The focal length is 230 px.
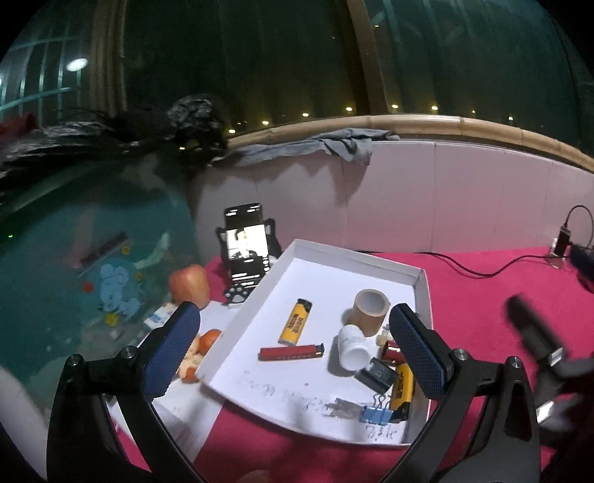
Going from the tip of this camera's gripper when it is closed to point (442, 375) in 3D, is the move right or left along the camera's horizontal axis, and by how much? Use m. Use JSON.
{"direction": "right", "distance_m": 0.052}

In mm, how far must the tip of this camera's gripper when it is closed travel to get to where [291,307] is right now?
217

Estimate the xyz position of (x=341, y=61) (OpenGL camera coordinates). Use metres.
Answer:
(0.120, 0.462, -0.436)

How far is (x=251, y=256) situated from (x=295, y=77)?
0.498m

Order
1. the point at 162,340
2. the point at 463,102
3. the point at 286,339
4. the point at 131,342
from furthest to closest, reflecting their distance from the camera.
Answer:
the point at 463,102 > the point at 131,342 > the point at 286,339 > the point at 162,340

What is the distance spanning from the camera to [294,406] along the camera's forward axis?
20.7 cm

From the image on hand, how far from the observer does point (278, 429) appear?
200 millimetres

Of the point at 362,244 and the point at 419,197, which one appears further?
the point at 362,244

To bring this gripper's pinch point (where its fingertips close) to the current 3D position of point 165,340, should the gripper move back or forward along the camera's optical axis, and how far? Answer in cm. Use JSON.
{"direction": "back", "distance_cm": 5.7}

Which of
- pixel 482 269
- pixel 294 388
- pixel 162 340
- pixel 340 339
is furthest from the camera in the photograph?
pixel 482 269

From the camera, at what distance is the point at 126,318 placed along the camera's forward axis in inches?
12.18

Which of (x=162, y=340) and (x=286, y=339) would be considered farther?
(x=286, y=339)

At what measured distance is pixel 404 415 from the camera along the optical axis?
0.176 metres

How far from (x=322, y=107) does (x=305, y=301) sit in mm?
505

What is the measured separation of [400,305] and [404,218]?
40.8 centimetres

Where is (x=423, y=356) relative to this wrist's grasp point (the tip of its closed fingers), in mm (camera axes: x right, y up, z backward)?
(51, -10, 59)

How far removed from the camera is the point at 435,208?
1.388 feet

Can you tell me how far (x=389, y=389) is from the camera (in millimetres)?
216

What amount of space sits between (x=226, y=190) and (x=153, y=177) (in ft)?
0.602

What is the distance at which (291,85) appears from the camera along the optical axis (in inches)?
20.88

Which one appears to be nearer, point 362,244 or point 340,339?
point 340,339

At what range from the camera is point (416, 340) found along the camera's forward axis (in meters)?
0.079

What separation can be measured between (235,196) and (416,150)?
1.358 ft

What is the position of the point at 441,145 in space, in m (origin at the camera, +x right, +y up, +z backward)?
(0.298, 0.198, -0.361)

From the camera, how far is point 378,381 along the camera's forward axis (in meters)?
0.216

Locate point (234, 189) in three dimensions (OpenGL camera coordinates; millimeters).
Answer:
(-142, 127, -518)

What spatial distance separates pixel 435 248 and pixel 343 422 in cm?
42.9
